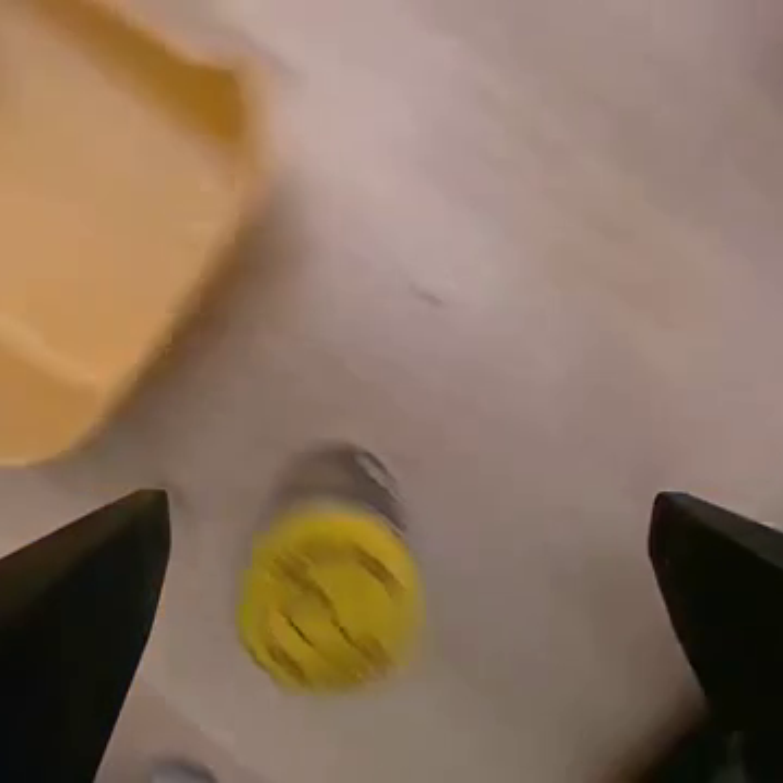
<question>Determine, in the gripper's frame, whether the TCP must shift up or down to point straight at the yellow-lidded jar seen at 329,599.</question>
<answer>down</answer>
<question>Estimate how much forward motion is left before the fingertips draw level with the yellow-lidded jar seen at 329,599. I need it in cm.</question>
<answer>approximately 5.3 cm</answer>
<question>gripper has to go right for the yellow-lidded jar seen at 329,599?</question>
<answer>no</answer>
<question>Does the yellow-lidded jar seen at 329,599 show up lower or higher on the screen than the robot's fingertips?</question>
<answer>lower</answer>
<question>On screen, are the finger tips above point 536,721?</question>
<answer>yes</answer>
